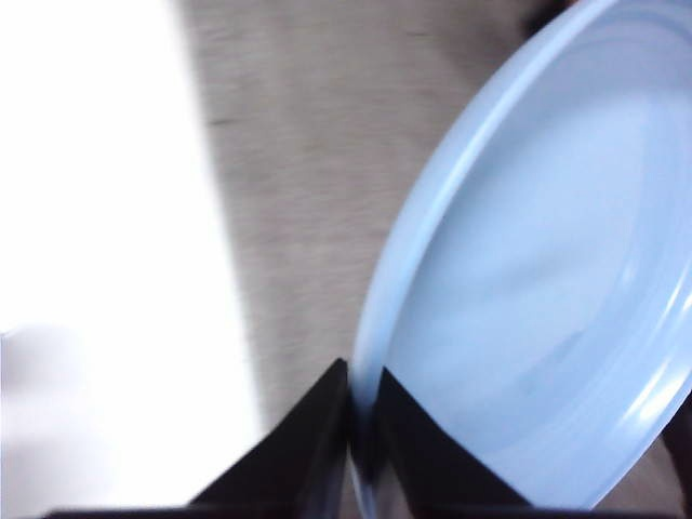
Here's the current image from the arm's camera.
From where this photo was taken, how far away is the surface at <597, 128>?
6.4 inches

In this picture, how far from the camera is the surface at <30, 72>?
9.3 inches

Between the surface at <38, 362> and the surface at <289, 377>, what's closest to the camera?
the surface at <38, 362>

